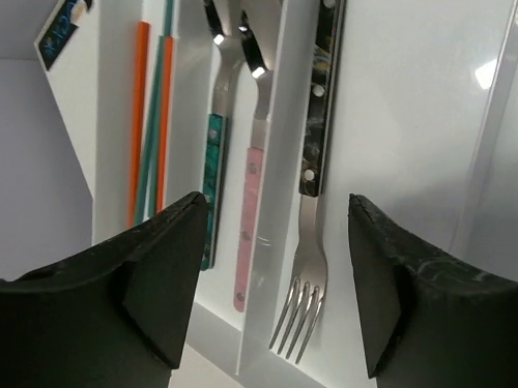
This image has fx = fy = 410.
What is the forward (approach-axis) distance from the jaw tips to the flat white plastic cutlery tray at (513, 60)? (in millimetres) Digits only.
57
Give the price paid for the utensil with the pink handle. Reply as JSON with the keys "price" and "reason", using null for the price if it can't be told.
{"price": null, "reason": "The price can't be told from the photo."}
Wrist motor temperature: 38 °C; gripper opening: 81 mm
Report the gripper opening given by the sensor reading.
81 mm
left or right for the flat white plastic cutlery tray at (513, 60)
right
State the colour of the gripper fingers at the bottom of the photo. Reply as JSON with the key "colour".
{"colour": "black"}
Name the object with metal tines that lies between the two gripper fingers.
A fork
